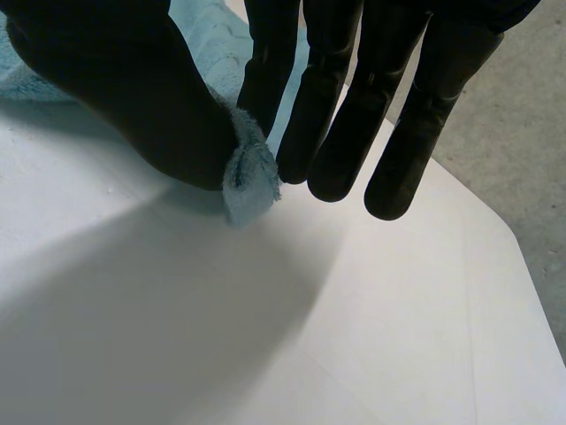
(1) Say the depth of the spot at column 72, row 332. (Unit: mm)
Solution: I'd estimate 111 mm.
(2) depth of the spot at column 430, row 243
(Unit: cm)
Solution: I'd say 33.1 cm.
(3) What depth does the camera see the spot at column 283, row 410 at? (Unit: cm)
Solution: 13.5 cm.
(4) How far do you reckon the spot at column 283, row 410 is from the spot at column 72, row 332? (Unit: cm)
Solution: roughly 8.2 cm
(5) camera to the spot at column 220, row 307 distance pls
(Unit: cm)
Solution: 15.0 cm from the camera.
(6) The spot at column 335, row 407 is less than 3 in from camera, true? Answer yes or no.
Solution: no
